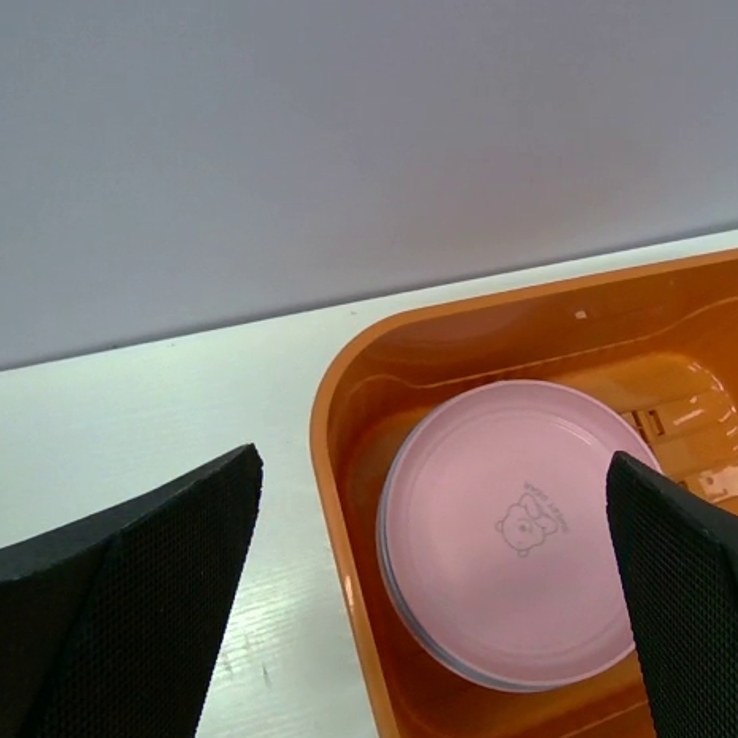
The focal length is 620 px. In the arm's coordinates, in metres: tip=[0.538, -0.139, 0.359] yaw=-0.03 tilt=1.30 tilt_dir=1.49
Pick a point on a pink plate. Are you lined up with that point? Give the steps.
Pink plate: at (497, 556)
Where the gripper would land if lowered straight down: (367, 584)
Gap right in the picture ~ 0.088 m
Gap up in the picture ~ 0.021 m
Picture right, in the arm's axes = (cos(yaw), sin(yaw)) = (cos(-0.03), sin(-0.03)) = (1.000, -0.030)
Picture up, in the arm's axes = (-sin(yaw), cos(yaw)) = (0.030, 1.000)
Move = gap right * picture right + gap up * picture up = 0.088 * (1.000, -0.030) + 0.021 * (0.030, 1.000) = (0.089, 0.018) m
Goal = tip + move = (0.538, -0.139) + (0.089, 0.018) = (0.627, -0.121) m
Distance to move = sqrt(0.089**2 + 0.018**2) = 0.091 m
Lined up (within 0.02 m)? 0.091 >= 0.02, so no
